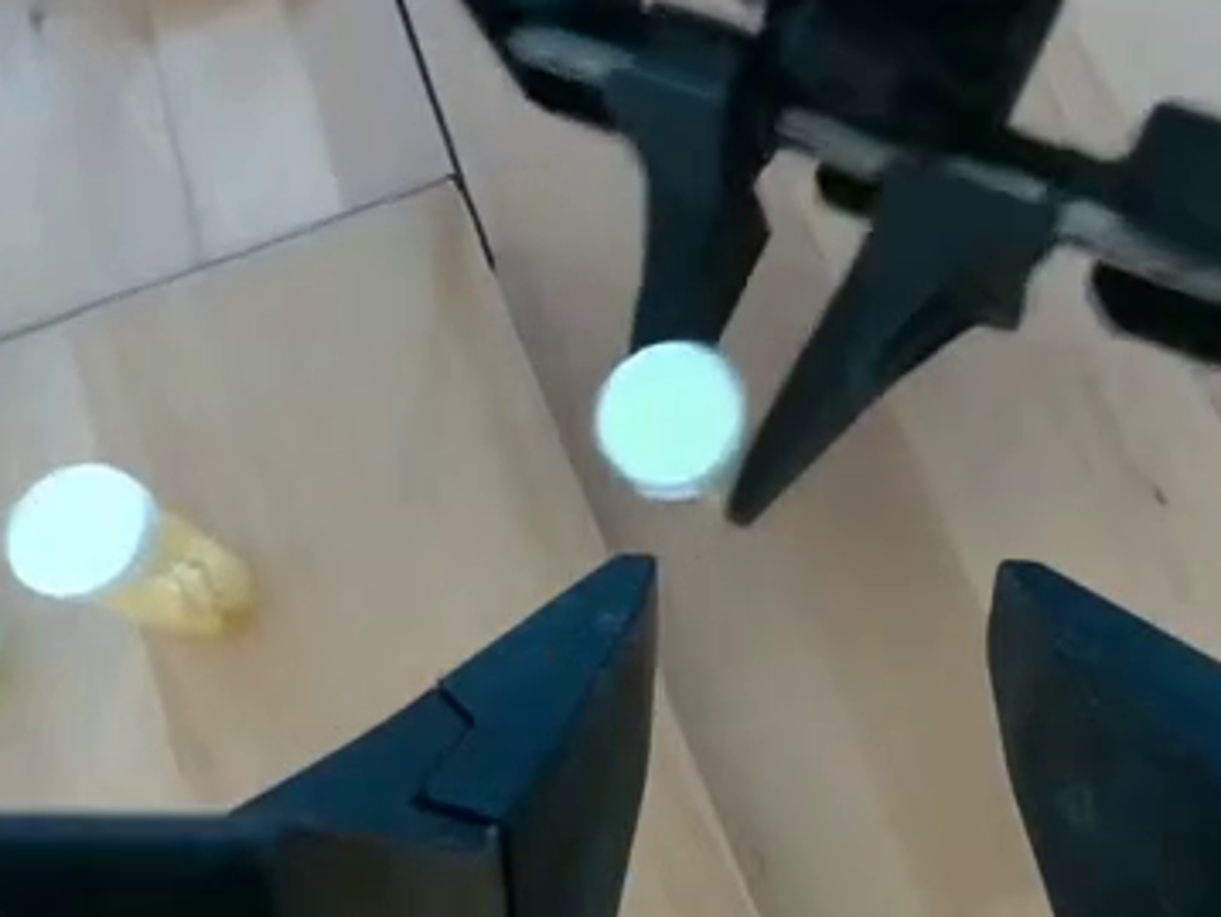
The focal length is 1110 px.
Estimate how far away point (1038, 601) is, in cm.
9.1
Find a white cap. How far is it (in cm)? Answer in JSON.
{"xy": [670, 421], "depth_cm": 19.8}
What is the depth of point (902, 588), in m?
0.321
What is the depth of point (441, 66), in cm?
38.5
